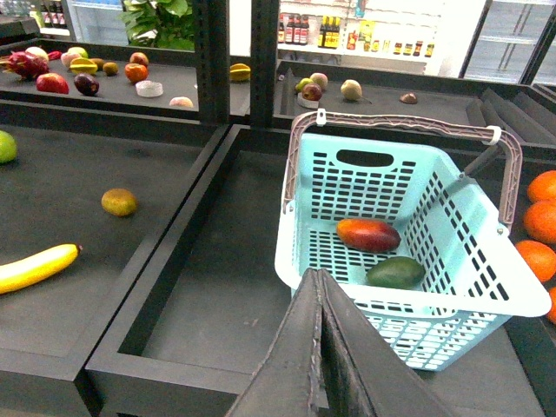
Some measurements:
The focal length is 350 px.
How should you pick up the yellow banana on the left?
Gently around its middle, without squeezing.

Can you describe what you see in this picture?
A pale mint basket holding a reddish fruit and a dark green one sits on a dark produce display, with other fruit scattered around and bottles on shelves in the background.

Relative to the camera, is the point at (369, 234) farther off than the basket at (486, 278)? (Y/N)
Y

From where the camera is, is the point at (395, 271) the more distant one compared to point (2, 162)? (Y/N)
N

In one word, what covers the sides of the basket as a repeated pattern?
Holes

